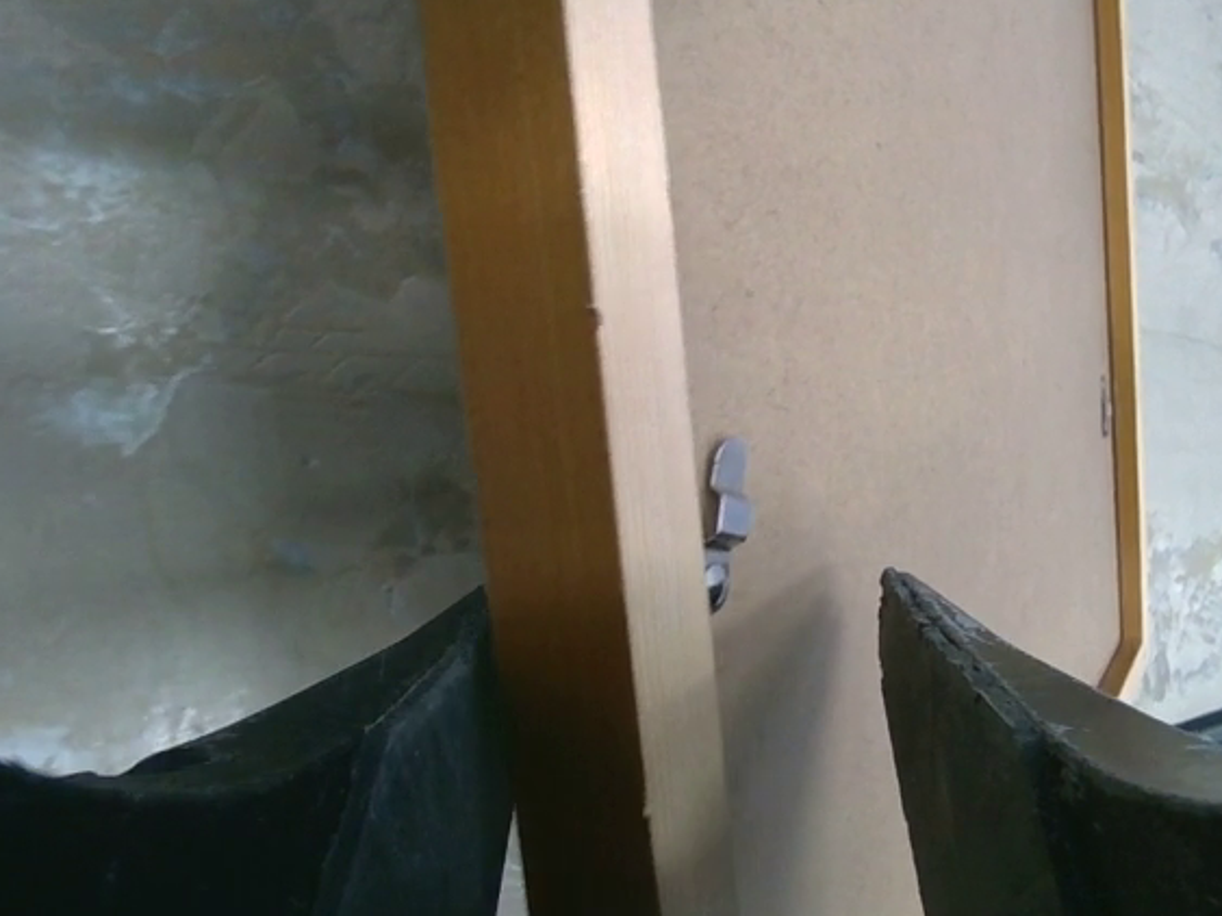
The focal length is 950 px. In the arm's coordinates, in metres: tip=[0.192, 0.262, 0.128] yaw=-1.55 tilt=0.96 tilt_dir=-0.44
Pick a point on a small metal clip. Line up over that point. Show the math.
Small metal clip: at (732, 528)
Spot straight below the gripper: (481, 539)
Error right in the picture: about 0.004 m
Error up in the picture: about 0.012 m
Picture right, in the arm's axes = (cos(yaw), sin(yaw)) = (cos(-1.55), sin(-1.55)) = (0.021, -1.000)
Picture up, in the arm's axes = (-sin(yaw), cos(yaw)) = (1.000, 0.021)
Move = error right * picture right + error up * picture up = 0.004 * (0.021, -1.000) + 0.012 * (1.000, 0.021) = (0.012, -0.004) m
Goal = tip + move = (0.192, 0.262) + (0.012, -0.004) = (0.204, 0.258) m
Length of the move = sqrt(0.012^2 + (-0.004)^2) = 0.013 m
Lined up before the move (within 0.02 m)? 0.013 < 0.02, so yes
